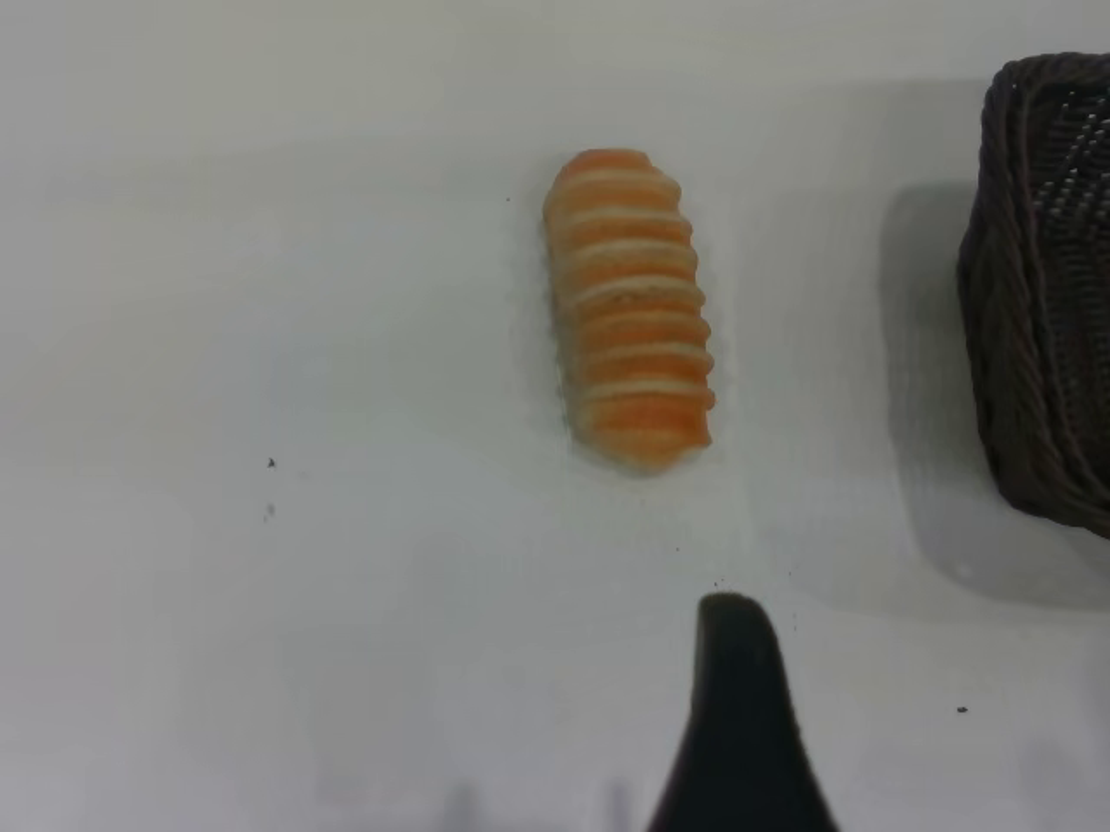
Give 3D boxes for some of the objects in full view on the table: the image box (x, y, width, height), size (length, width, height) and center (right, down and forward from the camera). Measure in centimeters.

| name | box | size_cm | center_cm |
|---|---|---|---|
| orange bread roll | [545, 149, 170, 321] | [14.3, 6.0, 4.1] | [3.0, -4.5, 45.7] |

